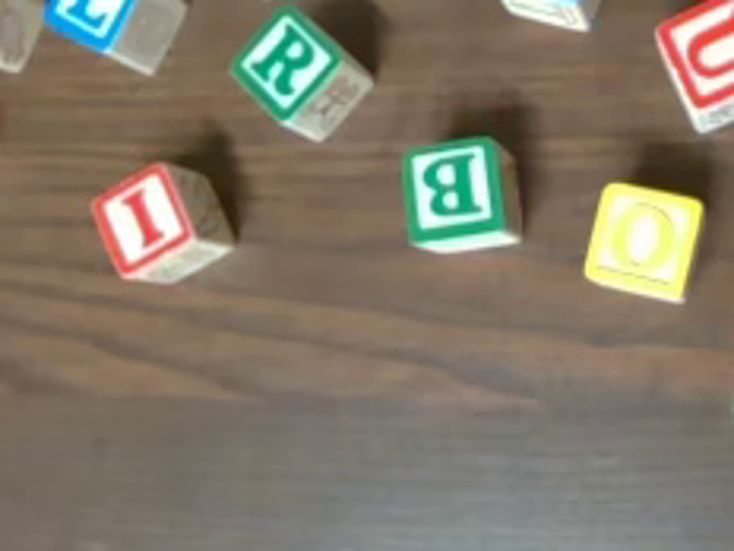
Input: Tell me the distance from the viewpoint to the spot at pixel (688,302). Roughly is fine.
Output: 32 cm
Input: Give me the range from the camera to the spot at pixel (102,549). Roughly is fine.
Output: 38 cm
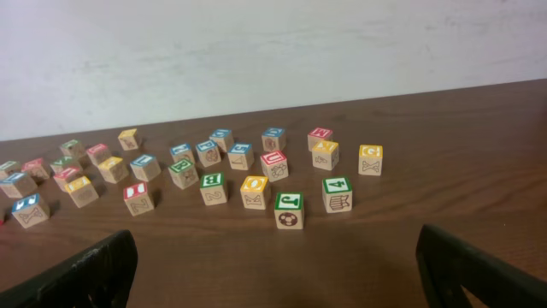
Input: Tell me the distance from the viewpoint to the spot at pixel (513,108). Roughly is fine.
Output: 49 cm
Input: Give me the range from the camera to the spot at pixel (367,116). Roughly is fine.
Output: 53 cm
